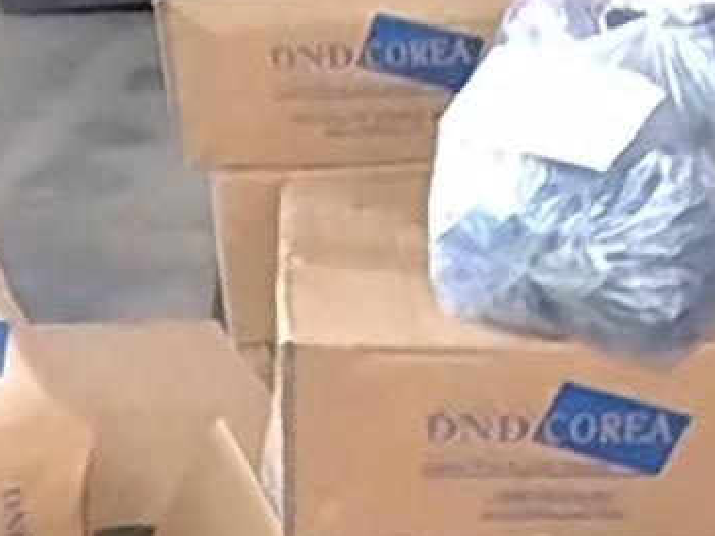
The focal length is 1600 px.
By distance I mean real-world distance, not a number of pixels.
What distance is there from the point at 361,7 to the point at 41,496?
416mm

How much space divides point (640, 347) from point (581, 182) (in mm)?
99

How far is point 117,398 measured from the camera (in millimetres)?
1379

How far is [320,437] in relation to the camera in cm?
94.8

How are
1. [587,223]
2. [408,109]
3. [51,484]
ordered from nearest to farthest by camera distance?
[587,223]
[51,484]
[408,109]

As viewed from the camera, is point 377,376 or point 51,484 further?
point 51,484

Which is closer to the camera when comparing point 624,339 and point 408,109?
point 624,339

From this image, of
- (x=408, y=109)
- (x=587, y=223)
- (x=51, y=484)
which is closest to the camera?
(x=587, y=223)

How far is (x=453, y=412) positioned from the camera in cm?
93.1

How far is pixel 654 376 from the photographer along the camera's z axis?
3.036 ft

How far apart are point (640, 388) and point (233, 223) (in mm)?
381

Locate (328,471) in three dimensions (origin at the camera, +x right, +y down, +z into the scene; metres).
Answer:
(-0.017, 0.121, 0.962)

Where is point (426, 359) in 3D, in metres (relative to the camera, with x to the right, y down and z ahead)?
(0.039, 0.052, 0.914)

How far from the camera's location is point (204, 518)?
113.3cm

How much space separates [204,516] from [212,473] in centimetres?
3.1

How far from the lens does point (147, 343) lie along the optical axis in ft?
4.686

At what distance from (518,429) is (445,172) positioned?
0.161 m

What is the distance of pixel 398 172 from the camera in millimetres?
1165

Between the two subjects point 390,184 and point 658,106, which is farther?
point 390,184

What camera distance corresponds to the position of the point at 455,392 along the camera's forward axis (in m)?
0.926

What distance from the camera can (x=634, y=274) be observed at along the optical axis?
88.7 centimetres

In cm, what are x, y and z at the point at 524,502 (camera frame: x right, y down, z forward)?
(9.9, 13.9, 95.9)

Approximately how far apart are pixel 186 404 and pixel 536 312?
50.2 centimetres
